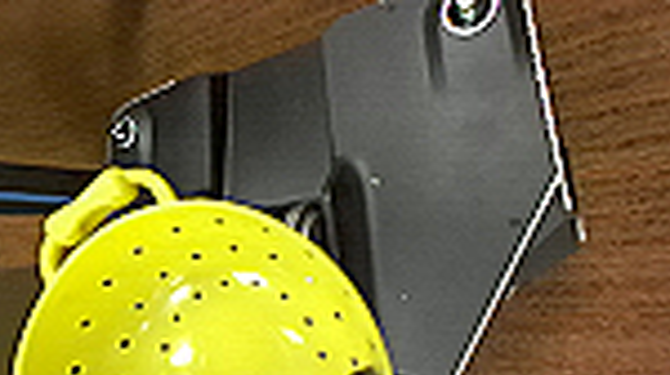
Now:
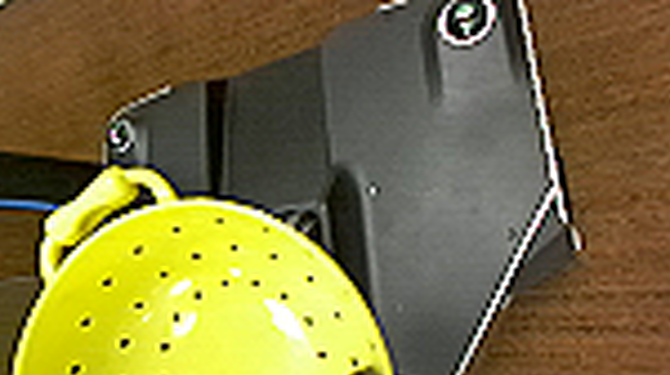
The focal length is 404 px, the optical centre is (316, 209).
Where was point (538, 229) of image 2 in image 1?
[542, 218]
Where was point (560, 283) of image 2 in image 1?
[564, 273]
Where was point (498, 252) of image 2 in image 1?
[502, 241]
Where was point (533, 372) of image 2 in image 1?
[538, 363]
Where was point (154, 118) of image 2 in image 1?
[157, 113]
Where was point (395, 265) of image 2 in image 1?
[399, 256]
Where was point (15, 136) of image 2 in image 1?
[19, 133]
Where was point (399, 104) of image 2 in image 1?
[402, 96]
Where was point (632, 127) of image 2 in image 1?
[636, 116]
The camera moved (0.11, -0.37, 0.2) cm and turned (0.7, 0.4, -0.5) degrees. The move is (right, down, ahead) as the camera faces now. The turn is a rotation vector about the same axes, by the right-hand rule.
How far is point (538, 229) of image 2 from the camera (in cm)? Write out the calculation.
Same point in image 1: (542, 218)
Lens distortion: small
With the camera's turn undone = (542, 218) rotated by (-0.7, -0.4, 0.5) degrees = (538, 225)
Disparity in y = 225 − 229 = -4 px, too small to triangulate
Estimated depth ≈ 37.9 cm
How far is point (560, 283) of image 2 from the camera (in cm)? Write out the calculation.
Same point in image 1: (564, 273)
Lens distortion: small
With the camera's turn undone = (564, 273) rotated by (-0.7, -0.4, 0.5) degrees = (560, 280)
Disparity in y = 280 − 283 = -3 px, too small to triangulate
Estimated depth ≈ 60.7 cm
